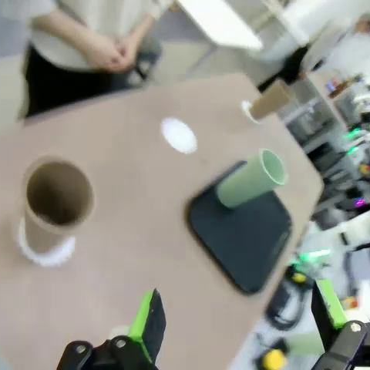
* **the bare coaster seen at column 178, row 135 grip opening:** 0.112 m
